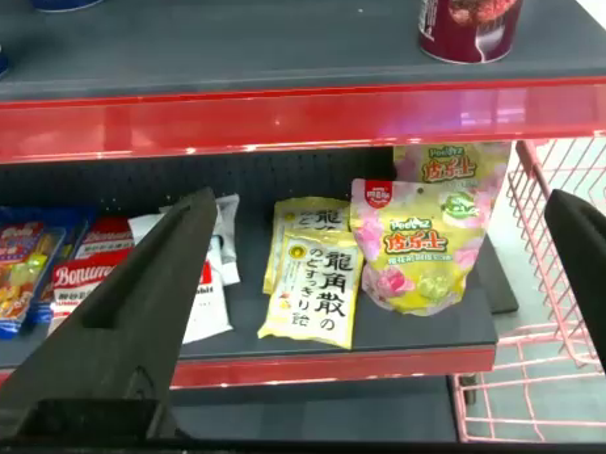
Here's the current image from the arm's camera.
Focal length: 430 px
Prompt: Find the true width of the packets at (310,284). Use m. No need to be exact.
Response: That'd be about 0.12 meters.

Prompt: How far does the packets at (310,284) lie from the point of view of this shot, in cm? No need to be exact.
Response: The packets at (310,284) sits about 64 centimeters away.

